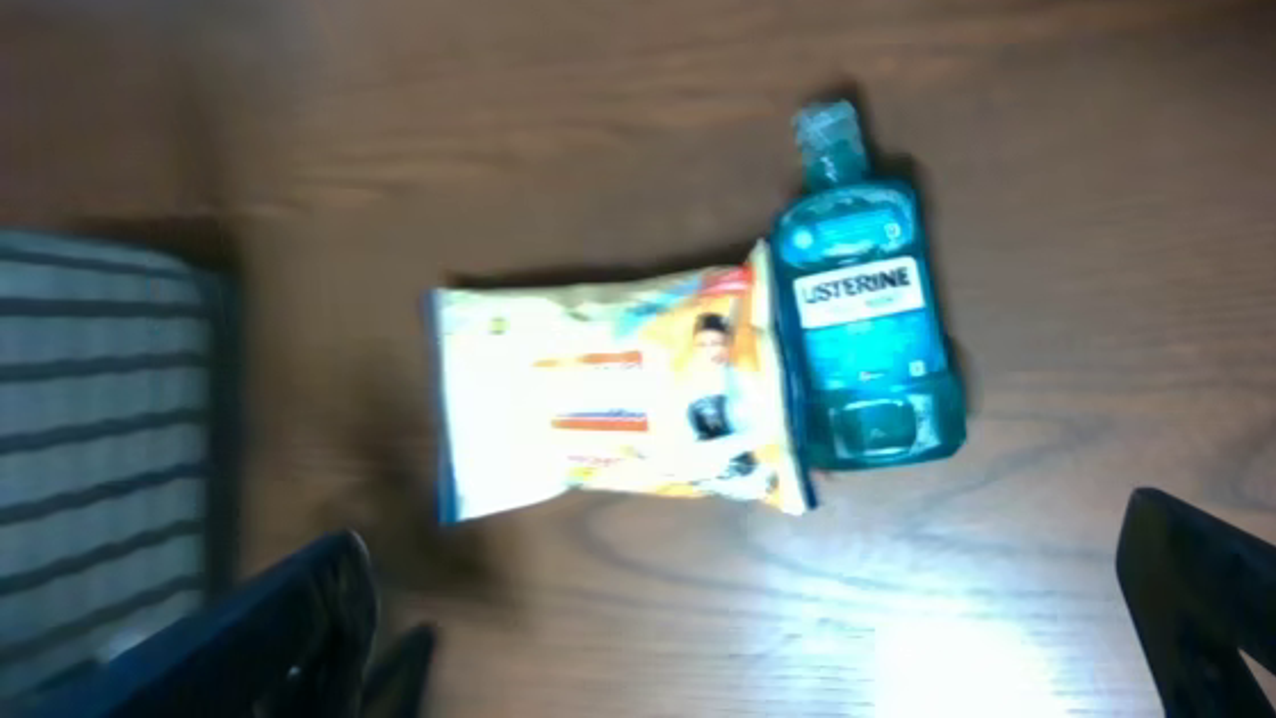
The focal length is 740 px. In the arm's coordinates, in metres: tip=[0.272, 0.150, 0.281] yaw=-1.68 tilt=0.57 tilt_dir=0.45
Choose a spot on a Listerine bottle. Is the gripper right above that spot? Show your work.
Listerine bottle: pixel (878, 406)
Going straight down, the gripper lands at: (904, 407)
Offset right in the picture ~ -0.012 m
Offset up in the picture ~ 0.000 m
Picture right, in the arm's axes = (cos(yaw), sin(yaw)) = (cos(-1.68), sin(-1.68)) = (-0.109, -0.994)
Picture up, in the arm's axes = (-sin(yaw), cos(yaw)) = (0.994, -0.109)
Move = offset right * picture right + offset up * picture up = -0.012 * (-0.109, -0.994) + 0.000 * (0.994, -0.109) = (0.001, 0.012) m
Target = tip + move = (0.272, 0.150) + (0.001, 0.012) = (0.273, 0.162) m
Distance to move = sqrt(0.001**2 + 0.012**2) = 0.012 m
Lined up (within 0.02 m)? 0.012 < 0.02, so yes
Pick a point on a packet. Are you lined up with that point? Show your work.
Packet: pixel (609, 379)
Going straight down, the gripper lands at: (904, 407)
Offset right in the picture ~ -0.143 m
Offset up in the picture ~ 0.009 m
Picture right, in the arm's axes = (cos(yaw), sin(yaw)) = (cos(-1.68), sin(-1.68)) = (-0.109, -0.994)
Picture up, in the arm's axes = (-sin(yaw), cos(yaw)) = (0.994, -0.109)
Move = offset right * picture right + offset up * picture up = -0.143 * (-0.109, -0.994) + 0.009 * (0.994, -0.109) = (0.025, 0.141) m
Target = tip + move = (0.272, 0.150) + (0.025, 0.141) = (0.297, 0.291) m
Distance to move = sqrt(0.025**2 + 0.141**2) = 0.143 m
Lined up (within 0.02 m)? 0.143 >= 0.02, so no
